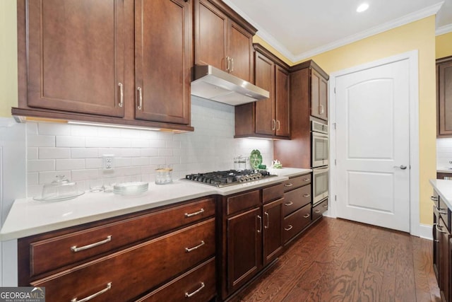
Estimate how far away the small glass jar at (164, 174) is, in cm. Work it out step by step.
Opposite edges: (163, 165), (163, 184)
Physical span ≈ 17.7 cm
Span in the image = 184 - 165 = 19 px
Focal length ≈ 190 px
Distance = focal length × physical span / span in the image = 190 × 17.7 / 19 = 177.0 cm
